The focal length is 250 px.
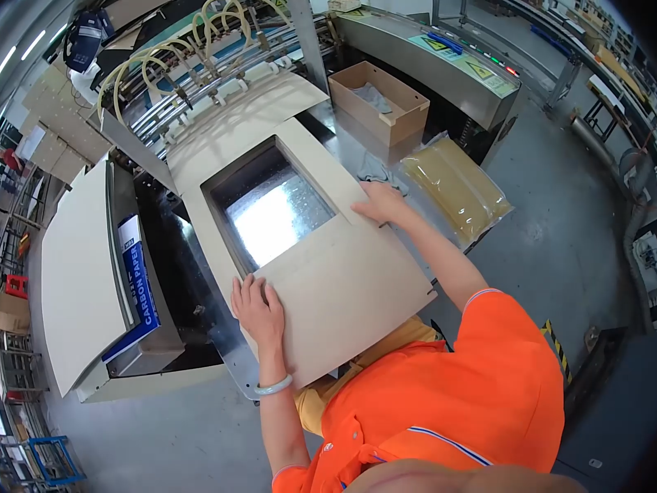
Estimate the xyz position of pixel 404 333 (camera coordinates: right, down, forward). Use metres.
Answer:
(0.172, 0.191, 0.522)

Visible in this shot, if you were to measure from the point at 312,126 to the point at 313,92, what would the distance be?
5.28 inches

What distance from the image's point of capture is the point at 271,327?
41.9 centimetres

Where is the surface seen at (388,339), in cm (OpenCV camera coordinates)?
(13.5, 20.4, 52.1)

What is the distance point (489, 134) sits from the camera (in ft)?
1.846

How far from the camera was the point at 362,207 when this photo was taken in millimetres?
484

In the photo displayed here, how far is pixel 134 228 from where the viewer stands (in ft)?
1.306

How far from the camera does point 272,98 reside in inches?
24.23

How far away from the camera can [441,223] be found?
56.1 cm

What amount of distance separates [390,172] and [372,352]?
1.400 ft

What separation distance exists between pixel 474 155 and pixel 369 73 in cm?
40.4

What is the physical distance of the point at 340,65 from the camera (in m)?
0.731

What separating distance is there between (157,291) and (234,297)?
188 mm

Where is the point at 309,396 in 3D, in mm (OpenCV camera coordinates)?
(-40, 348, 514)

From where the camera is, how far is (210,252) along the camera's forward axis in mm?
514

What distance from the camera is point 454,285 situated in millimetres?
378
